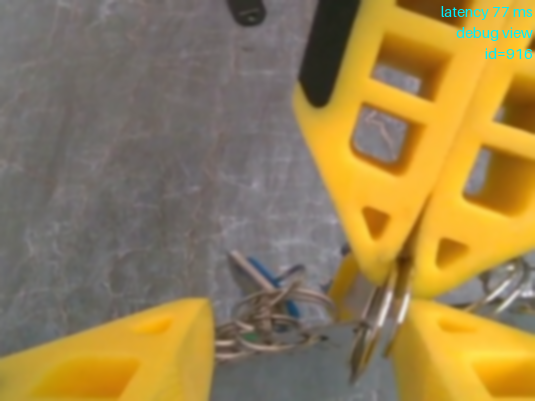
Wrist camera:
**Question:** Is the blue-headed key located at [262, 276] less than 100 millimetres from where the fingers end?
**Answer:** no

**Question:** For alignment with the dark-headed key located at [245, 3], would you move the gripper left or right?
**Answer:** left

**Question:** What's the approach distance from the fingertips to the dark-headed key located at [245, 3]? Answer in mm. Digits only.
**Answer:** 293

